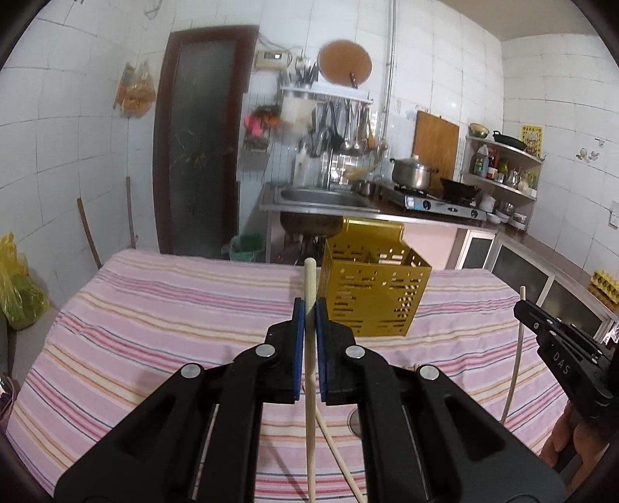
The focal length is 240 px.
Find which of the surface at (300, 91) and the surface at (336, 315) lies farther from the camera.
Answer: the surface at (300, 91)
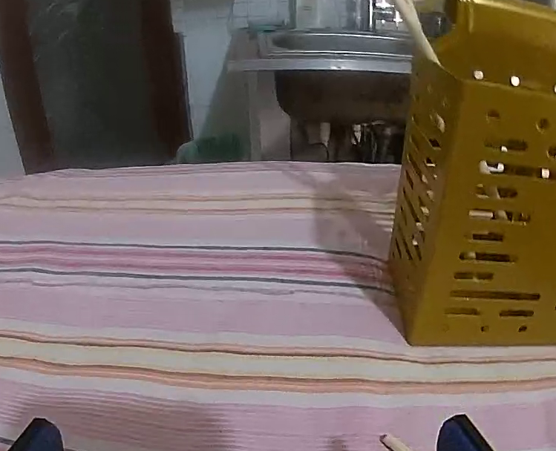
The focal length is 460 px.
Find which of the surface at (151, 407) and the surface at (27, 232) lies farther from the camera.
Answer: the surface at (27, 232)
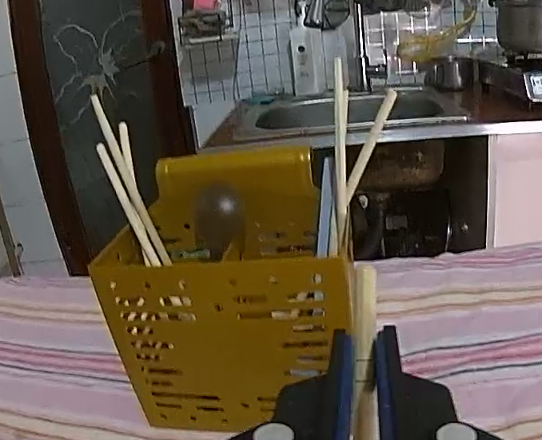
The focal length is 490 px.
Find which of the surface at (194, 292) and the surface at (122, 217) lies farther from the camera.
Answer: the surface at (122, 217)
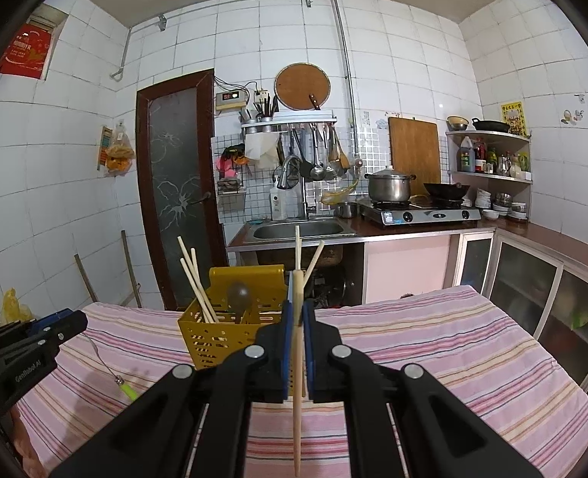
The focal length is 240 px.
Find which of the surface at (437, 331) and the surface at (139, 331) lies farther from the camera.
Answer: the surface at (139, 331)
